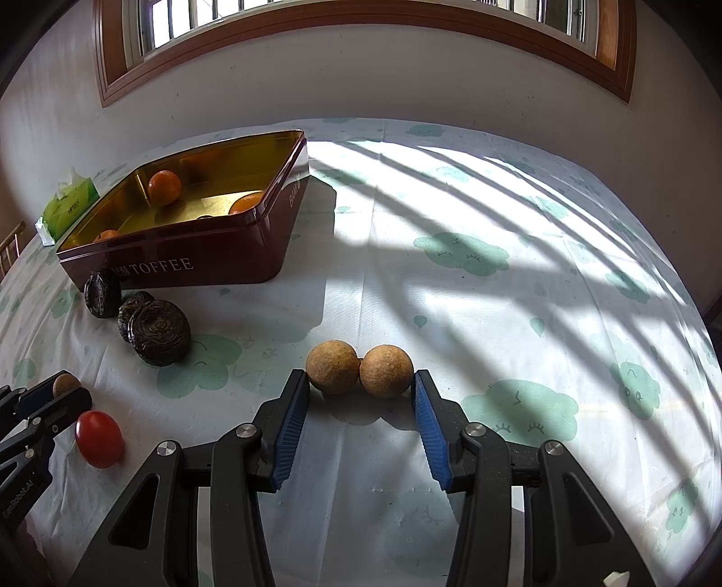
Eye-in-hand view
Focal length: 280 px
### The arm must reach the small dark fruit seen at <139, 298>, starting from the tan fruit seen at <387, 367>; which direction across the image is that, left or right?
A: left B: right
A: left

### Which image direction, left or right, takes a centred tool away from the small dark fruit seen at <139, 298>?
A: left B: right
B: right

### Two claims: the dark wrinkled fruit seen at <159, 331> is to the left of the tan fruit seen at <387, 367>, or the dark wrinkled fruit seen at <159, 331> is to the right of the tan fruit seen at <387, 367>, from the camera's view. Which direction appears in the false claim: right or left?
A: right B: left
A: right

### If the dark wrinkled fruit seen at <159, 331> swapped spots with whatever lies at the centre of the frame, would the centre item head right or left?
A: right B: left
B: left

